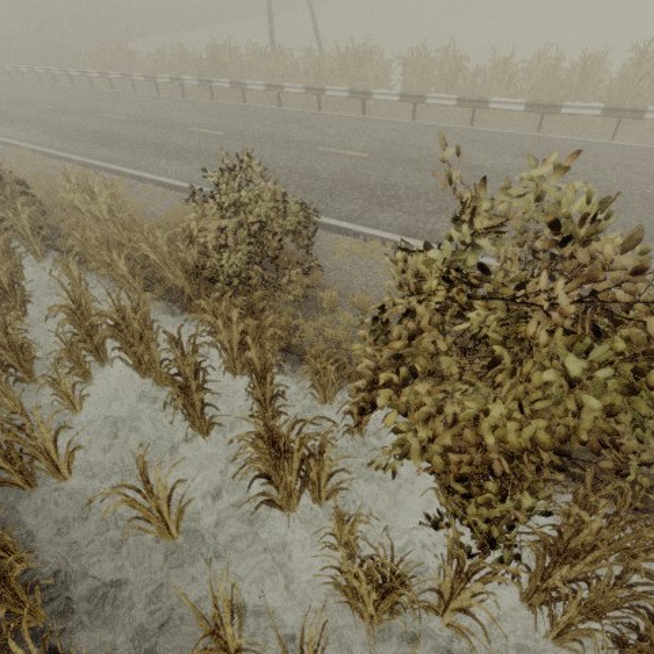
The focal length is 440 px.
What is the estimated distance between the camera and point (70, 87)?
82.4 feet

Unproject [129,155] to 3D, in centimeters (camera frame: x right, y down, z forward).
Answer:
(-688, -587, 1511)

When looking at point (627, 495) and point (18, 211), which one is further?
point (18, 211)

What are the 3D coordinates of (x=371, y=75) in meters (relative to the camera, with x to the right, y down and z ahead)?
(1.59, -9.44, 17.76)

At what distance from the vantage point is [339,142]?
14412 mm

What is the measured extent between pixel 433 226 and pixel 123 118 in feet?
50.3

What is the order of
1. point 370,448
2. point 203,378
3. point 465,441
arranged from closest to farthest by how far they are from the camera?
point 465,441 < point 370,448 < point 203,378

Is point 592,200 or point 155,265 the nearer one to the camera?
point 592,200

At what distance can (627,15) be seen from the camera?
32.1m

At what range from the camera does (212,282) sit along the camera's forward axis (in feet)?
26.9

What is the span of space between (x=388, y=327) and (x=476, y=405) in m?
1.14

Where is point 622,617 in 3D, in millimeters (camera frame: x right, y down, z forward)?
(2778, 2774, 4159)

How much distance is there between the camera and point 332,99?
1912cm

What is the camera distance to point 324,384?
6423mm

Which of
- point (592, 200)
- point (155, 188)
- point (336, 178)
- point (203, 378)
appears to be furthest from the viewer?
point (155, 188)

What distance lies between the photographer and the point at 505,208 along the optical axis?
399cm

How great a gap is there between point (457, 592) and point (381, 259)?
22.3 ft

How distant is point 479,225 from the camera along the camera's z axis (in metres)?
4.26

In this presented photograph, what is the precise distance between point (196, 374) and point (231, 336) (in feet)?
2.62

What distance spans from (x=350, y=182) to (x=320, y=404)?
713 cm

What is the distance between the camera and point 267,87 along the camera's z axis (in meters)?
18.5

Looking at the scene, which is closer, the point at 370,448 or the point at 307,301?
the point at 370,448
